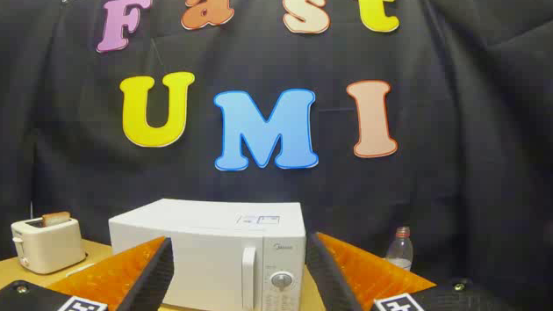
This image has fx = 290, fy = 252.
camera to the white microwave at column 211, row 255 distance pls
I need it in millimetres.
492 mm.
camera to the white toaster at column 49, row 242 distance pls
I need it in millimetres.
562 mm.
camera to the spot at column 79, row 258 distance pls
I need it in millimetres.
668 mm.
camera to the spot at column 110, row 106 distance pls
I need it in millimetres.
962 mm.
